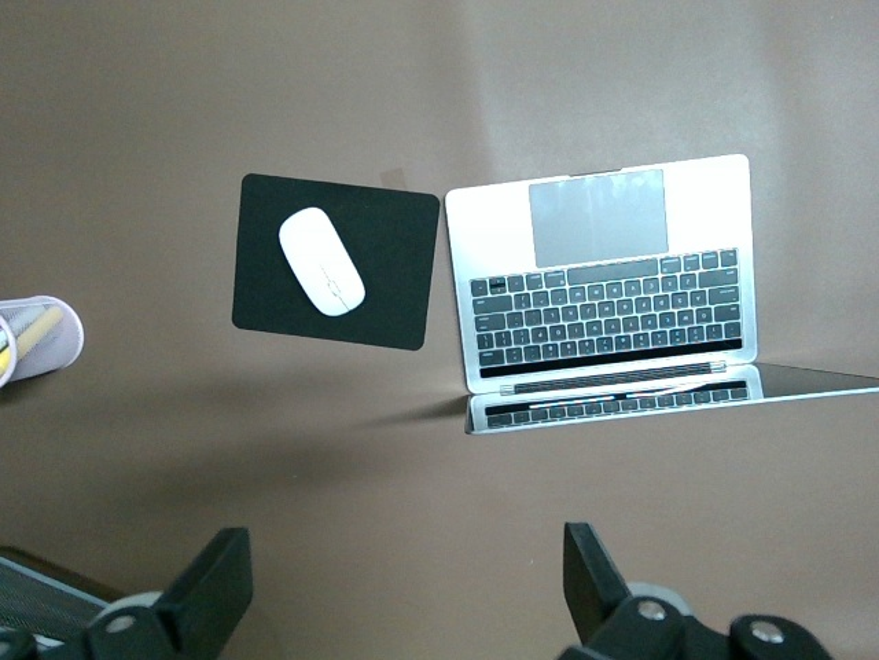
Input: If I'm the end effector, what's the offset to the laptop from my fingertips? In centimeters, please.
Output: 17.6 cm right, then 8.3 cm up, then 38.8 cm forward
